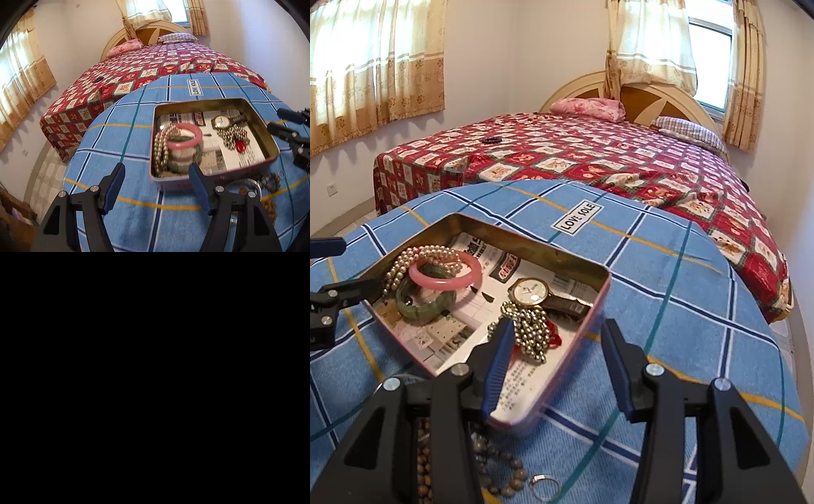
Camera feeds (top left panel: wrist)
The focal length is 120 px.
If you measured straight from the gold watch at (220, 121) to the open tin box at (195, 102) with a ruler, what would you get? 6.2 cm
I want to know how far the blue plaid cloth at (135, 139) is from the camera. 23.1 cm
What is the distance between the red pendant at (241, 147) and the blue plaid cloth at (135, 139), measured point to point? 19.6 cm
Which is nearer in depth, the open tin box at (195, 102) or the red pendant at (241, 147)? the red pendant
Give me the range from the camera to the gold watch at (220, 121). 20.8 cm
